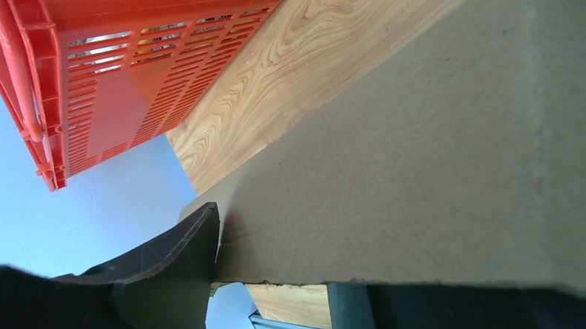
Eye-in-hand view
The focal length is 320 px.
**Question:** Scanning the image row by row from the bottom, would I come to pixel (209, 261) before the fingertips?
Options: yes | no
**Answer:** yes

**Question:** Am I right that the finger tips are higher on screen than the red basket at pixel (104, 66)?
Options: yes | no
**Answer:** no

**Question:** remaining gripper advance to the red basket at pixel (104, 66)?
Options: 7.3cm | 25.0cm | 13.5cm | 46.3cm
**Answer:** 13.5cm

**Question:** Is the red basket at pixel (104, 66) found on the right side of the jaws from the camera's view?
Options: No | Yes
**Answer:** No

